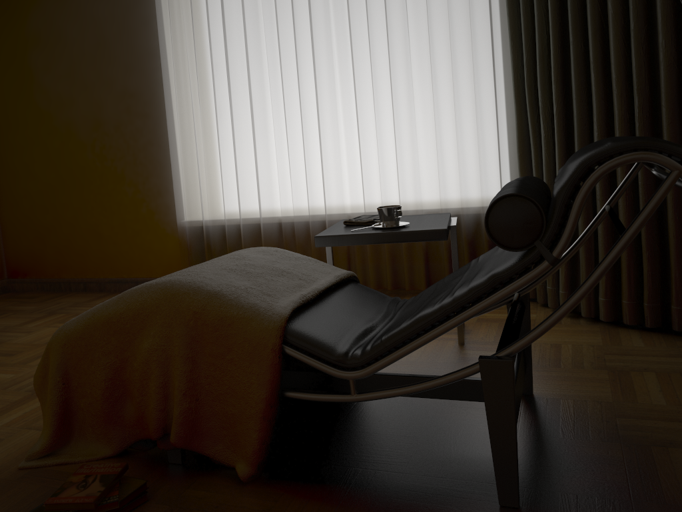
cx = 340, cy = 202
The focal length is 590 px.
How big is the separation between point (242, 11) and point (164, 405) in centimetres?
254

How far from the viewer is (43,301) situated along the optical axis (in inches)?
158

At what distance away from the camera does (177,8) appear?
363cm

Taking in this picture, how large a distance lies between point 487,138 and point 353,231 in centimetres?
114

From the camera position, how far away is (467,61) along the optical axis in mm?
3062

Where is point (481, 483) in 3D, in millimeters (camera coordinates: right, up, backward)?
(340, -675, -1418)

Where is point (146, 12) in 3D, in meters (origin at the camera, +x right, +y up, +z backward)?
(-1.26, 1.23, -3.81)

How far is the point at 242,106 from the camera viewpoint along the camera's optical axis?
3.55 metres

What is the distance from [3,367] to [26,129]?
7.23 ft

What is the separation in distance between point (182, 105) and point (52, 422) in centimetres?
233

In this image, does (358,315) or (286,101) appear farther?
(286,101)

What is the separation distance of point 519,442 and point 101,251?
3.37 m

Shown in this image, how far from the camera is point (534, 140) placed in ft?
9.14

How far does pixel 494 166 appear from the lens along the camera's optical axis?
10.1ft

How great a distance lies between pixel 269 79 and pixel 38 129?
193 cm

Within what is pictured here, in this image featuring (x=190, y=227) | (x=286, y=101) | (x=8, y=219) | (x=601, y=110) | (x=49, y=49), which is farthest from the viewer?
(x=8, y=219)

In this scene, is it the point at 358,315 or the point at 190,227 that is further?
the point at 190,227

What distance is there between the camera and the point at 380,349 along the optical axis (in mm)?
1422

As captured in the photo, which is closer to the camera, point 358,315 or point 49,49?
point 358,315

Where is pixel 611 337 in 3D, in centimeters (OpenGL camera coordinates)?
(108, -54, -235)

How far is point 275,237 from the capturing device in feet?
11.6

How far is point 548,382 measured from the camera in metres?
1.97

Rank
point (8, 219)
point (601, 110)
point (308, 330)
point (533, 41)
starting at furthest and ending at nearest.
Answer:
point (8, 219) > point (533, 41) > point (601, 110) > point (308, 330)
